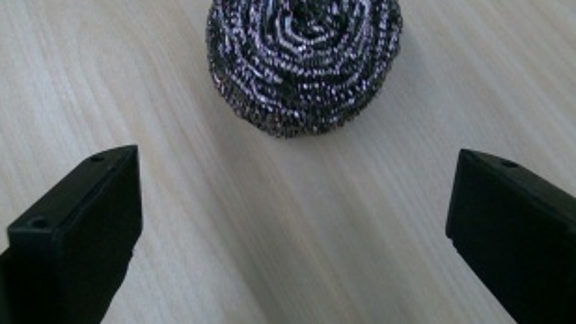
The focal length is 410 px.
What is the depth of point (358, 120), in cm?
14.5
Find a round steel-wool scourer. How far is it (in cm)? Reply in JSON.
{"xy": [304, 32], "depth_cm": 11.0}
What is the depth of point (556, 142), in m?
0.139
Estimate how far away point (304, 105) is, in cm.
11.2
